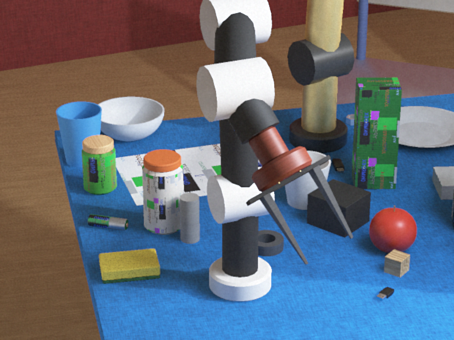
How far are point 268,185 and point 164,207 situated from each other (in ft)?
1.728

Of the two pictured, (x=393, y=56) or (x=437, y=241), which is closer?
(x=437, y=241)

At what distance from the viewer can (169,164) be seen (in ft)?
6.905

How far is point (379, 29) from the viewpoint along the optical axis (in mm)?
5232

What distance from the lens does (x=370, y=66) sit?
3589 millimetres

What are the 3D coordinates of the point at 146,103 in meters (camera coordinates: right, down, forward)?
(-0.169, -0.140, 2.580)

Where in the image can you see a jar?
(98, 165)

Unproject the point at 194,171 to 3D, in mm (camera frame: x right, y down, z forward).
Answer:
(-63, 3, 2388)

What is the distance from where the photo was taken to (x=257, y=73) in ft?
5.416

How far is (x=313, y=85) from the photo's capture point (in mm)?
2423

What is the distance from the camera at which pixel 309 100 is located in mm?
2442

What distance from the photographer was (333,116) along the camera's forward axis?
246.3cm

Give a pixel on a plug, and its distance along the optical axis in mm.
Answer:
(385, 293), 1973 mm

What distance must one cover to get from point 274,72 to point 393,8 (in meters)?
0.922

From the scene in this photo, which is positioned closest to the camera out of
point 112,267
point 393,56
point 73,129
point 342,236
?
point 112,267

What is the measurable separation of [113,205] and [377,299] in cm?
55.9

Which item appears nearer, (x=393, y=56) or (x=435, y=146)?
(x=435, y=146)

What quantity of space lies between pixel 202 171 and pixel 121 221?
277 millimetres

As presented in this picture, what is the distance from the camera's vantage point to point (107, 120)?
256.4 cm
